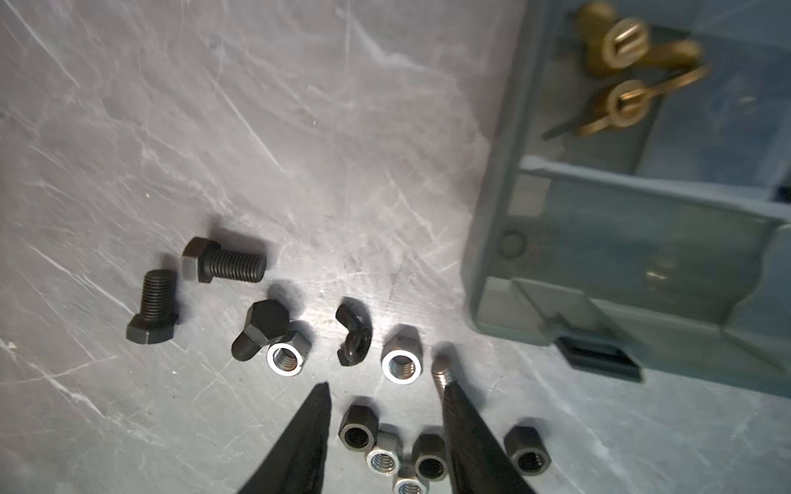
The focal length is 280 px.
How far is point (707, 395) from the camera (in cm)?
16.6
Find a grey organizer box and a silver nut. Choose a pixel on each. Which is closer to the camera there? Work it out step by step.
Grey organizer box: at (627, 256), depth ≈ 14.8 cm
Silver nut: at (383, 460), depth ≈ 19.5 cm
Depths: 14.8 < 19.5
Answer: grey organizer box
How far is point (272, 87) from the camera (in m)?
0.15
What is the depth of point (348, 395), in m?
0.19
